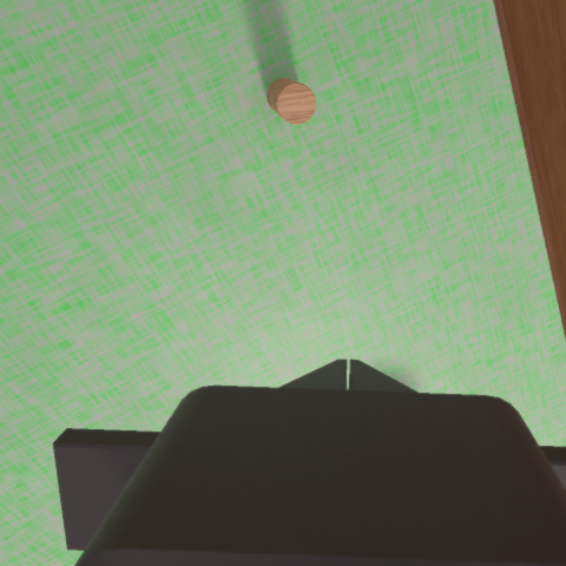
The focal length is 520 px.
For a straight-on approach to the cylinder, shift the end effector 3.7 centimeters left and 9.0 centimeters up.
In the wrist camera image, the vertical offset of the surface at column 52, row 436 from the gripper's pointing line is 17.6 centimeters down.
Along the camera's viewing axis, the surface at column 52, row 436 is 43.7 centimeters out.
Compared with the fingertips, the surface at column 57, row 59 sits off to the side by 18.7 centimeters left.
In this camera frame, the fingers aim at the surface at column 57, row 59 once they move up.
